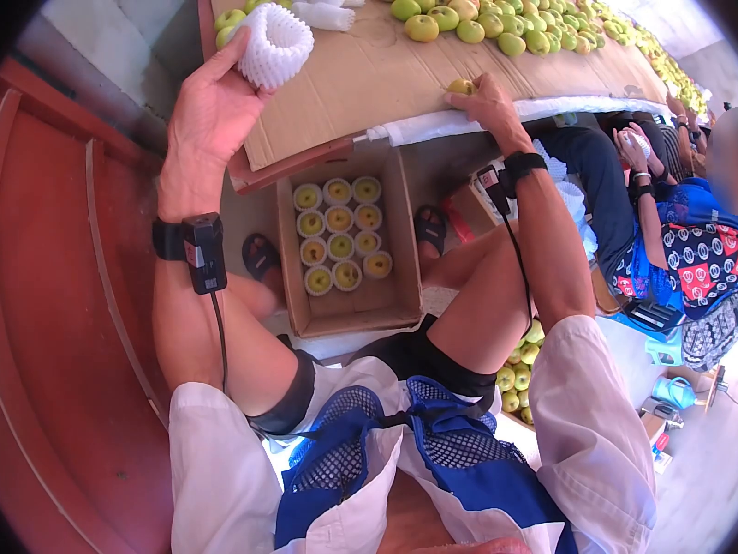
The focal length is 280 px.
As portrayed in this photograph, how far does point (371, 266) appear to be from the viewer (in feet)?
2.515

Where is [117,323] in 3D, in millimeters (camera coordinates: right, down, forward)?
(-464, 80, 360)

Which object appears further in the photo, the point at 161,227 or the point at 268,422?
the point at 268,422

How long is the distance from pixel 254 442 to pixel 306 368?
19.9 cm

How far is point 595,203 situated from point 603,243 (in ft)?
0.361

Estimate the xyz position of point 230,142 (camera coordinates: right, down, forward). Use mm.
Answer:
(-123, -121, 210)

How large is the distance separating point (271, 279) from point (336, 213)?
24.4 centimetres

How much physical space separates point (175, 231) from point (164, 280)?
0.170ft

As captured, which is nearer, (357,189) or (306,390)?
(306,390)

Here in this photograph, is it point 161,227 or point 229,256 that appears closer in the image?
point 161,227

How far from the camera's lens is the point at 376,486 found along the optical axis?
15.3cm

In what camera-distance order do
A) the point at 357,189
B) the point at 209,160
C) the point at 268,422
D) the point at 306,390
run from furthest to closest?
the point at 357,189 → the point at 306,390 → the point at 268,422 → the point at 209,160

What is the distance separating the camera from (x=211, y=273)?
0.211 metres

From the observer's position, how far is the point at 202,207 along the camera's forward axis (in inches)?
8.49

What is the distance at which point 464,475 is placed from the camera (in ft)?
0.661

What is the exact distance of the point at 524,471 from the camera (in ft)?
0.619

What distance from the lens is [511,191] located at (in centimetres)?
33.1

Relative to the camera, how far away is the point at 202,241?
191 millimetres

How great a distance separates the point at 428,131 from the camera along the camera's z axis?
402 mm

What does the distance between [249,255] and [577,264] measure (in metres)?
0.757

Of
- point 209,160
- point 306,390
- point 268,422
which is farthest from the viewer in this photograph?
point 306,390

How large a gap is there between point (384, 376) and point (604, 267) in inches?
25.46

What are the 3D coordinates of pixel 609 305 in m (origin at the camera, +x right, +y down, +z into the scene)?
(0.722, 0.078, 0.620)
